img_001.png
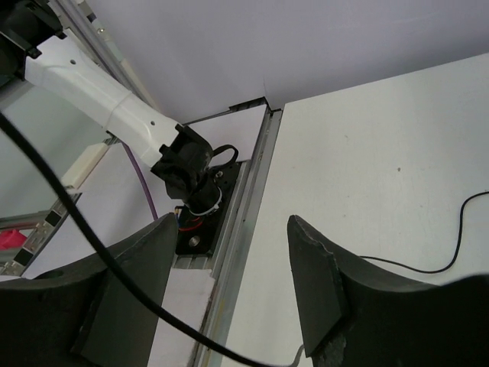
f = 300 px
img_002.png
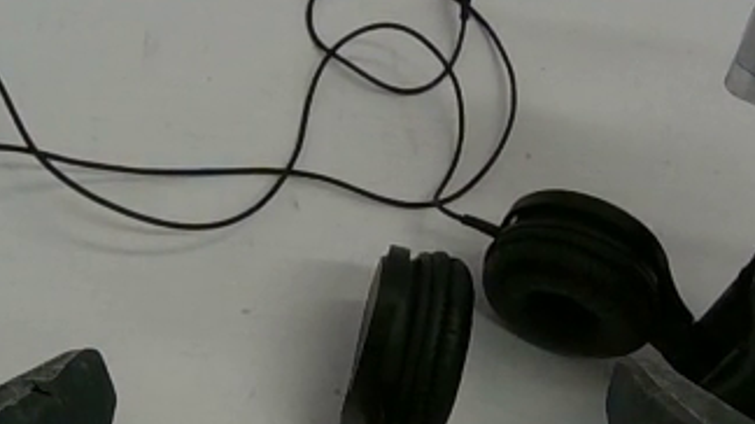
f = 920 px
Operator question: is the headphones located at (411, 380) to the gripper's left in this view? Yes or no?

No.

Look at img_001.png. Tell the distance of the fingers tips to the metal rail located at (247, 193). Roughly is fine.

0.39 m.

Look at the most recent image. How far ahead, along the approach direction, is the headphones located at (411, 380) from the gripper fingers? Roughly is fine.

0.08 m.

